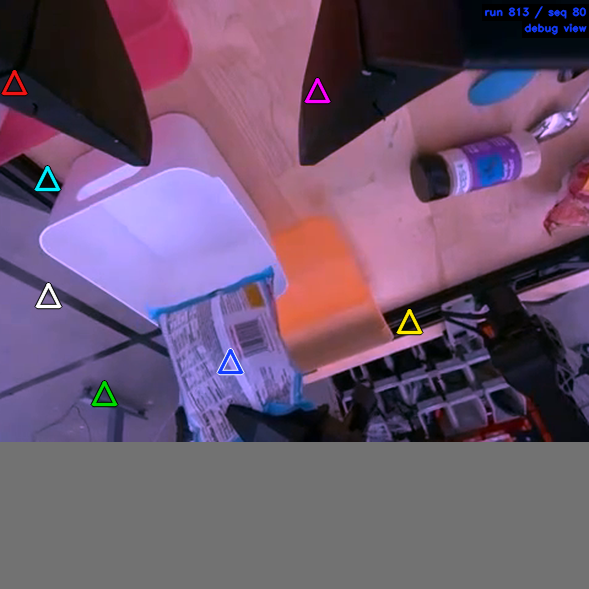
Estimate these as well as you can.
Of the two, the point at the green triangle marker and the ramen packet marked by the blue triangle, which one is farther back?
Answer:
the point at the green triangle marker
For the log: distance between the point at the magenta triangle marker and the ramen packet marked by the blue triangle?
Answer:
about 27.1 centimetres
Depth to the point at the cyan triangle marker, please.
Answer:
about 32.2 centimetres
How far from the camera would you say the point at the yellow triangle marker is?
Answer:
about 67.1 centimetres
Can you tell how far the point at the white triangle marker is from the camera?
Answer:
about 178.0 centimetres
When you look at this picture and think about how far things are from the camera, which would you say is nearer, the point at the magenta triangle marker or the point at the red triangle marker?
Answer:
the point at the red triangle marker
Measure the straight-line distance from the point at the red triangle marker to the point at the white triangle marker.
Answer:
about 208.7 centimetres
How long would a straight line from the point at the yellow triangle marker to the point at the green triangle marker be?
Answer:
about 273.7 centimetres
